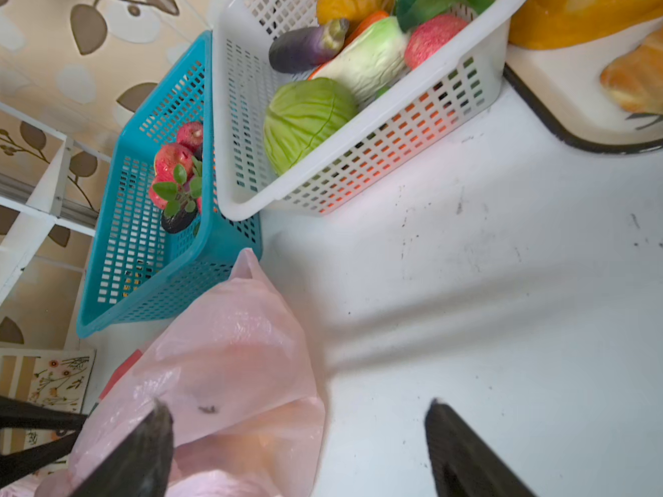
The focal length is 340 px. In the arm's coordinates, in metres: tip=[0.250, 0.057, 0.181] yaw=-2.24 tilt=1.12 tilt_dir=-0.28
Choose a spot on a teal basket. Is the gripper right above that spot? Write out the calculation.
Teal basket: at (176, 267)
Going straight down, the gripper lands at: (468, 430)
Gap right in the image ~ -0.193 m
Gap up in the image ~ 0.123 m
Image right, in the arm's axes = (cos(yaw), sin(yaw)) = (cos(-2.24), sin(-2.24)) = (-0.620, -0.784)
Image up, in the arm's axes = (-sin(yaw), cos(yaw)) = (0.784, -0.620)
Move = gap right * image right + gap up * image up = -0.193 * (-0.620, -0.784) + 0.123 * (0.784, -0.620) = (0.216, 0.075) m
Goal = tip + move = (0.250, 0.057) + (0.216, 0.075) = (0.466, 0.132) m
Length of the move = sqrt(0.216**2 + 0.075**2) = 0.229 m
Lined up (within 0.02 m)? 0.229 >= 0.02, so no
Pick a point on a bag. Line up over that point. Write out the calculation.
Bag: at (266, 444)
Going straight down, the gripper lands at: (468, 430)
Gap right in the image ~ -0.126 m
Gap up in the image ~ -0.007 m
Image right, in the arm's axes = (cos(yaw), sin(yaw)) = (cos(-2.24), sin(-2.24)) = (-0.620, -0.784)
Image up, in the arm's axes = (-sin(yaw), cos(yaw)) = (0.784, -0.620)
Move = gap right * image right + gap up * image up = -0.126 * (-0.620, -0.784) + (-0.007) * (0.784, -0.620) = (0.073, 0.103) m
Goal = tip + move = (0.250, 0.057) + (0.073, 0.103) = (0.323, 0.160) m
Length of the move = sqrt(0.073**2 + 0.103**2) = 0.126 m
Already lined up (within 0.02 m)? 0.126 >= 0.02, so no
